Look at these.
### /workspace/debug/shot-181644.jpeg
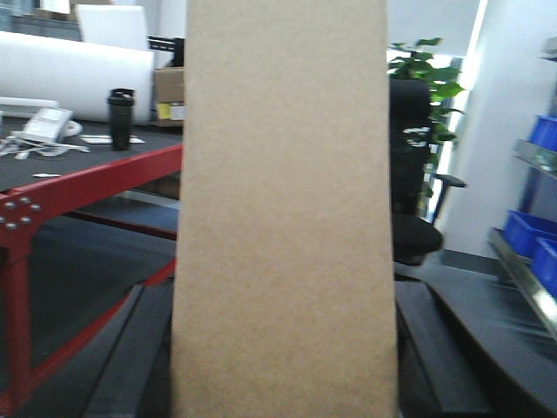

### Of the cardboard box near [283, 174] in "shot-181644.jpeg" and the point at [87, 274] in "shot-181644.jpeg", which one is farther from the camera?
The point at [87, 274] in "shot-181644.jpeg"

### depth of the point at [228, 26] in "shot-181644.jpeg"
~9.7 centimeters

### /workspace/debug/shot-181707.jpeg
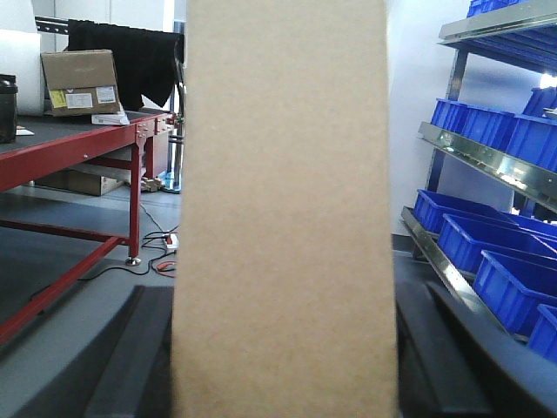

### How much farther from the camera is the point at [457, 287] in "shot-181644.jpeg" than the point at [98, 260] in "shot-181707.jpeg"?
47.7 centimeters

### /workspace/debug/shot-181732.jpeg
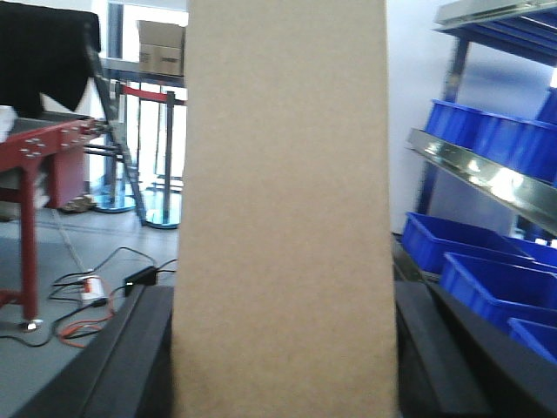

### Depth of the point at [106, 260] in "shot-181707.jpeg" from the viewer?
~236.4 centimeters

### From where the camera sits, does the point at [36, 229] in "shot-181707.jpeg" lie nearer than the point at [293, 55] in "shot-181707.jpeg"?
No

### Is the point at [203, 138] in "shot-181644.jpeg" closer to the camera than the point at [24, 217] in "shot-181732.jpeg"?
Yes

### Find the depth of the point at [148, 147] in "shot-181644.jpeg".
~166.6 centimeters

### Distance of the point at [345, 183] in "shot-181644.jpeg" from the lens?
~9.3 centimeters

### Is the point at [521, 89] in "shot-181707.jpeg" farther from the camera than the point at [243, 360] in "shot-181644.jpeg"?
Yes

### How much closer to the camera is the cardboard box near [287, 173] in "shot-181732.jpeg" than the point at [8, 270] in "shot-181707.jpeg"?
203.9 centimeters

